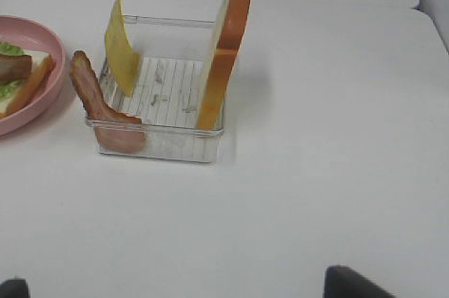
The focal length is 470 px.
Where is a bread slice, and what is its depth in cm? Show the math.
Location: (232, 16)
Opposite edges: (209, 52), (234, 59)
Size in the image = √((234 − 209)² + (59 − 52)²) = 26 px
Actual size ≈ 2.3 cm
Depth = focal length × actual size ÷ size in the image = 470 × 2.3 ÷ 26 = 41.6 cm
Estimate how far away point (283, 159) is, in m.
0.481
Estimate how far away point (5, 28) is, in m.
0.593
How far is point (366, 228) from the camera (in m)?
0.429
